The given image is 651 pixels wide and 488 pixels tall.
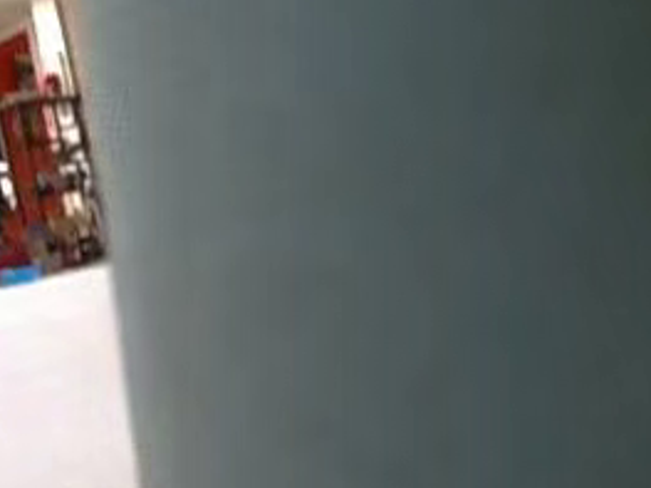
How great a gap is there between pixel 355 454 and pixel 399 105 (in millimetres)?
17

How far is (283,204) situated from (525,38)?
1.3 centimetres

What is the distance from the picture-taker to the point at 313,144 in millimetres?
45

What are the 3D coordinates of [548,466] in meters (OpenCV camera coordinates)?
(0.010, 0.010, 0.044)

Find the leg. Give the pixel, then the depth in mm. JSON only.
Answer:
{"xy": [617, 367], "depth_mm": 42}

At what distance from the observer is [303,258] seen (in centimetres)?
4.6

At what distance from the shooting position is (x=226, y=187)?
0.157 ft

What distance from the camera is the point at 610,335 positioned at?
0.04m

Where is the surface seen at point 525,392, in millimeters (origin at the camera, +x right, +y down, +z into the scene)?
(9, 7, 43)

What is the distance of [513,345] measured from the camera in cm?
4.3

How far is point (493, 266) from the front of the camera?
4.3 cm

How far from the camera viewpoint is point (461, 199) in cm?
4.2

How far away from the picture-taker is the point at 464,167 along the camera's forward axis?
0.137 ft

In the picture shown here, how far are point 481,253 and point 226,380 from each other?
0.052 ft
